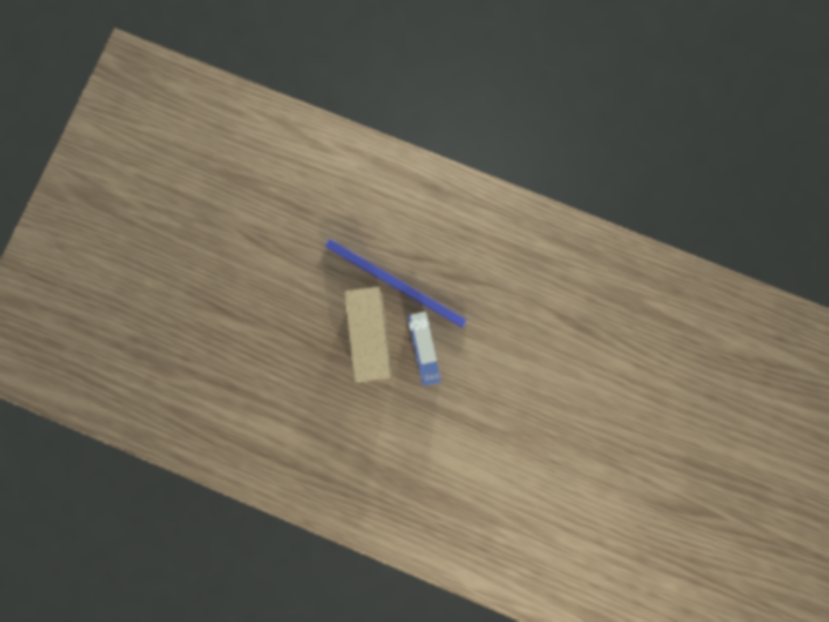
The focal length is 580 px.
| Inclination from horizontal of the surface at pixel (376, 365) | 0° |
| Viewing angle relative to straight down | 6° |
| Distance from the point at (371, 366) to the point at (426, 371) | 9 centimeters |
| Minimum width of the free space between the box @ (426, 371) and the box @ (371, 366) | 4 centimeters |
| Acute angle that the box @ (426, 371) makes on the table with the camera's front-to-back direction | 9° |
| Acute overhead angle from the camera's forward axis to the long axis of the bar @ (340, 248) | 56° |
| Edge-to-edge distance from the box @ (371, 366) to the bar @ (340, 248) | 2 centimeters |
